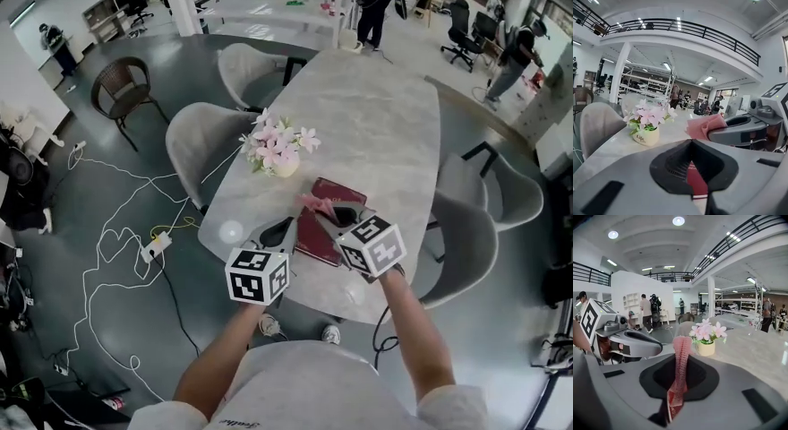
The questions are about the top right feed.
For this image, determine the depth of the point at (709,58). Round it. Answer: around 1.99 metres
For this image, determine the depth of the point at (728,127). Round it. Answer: around 0.12 metres
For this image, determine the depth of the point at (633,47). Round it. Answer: around 2.66 metres
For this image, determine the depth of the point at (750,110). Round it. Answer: around 0.12 metres
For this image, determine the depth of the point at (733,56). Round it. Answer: around 1.75 metres
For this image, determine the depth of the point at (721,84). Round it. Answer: around 4.47 metres
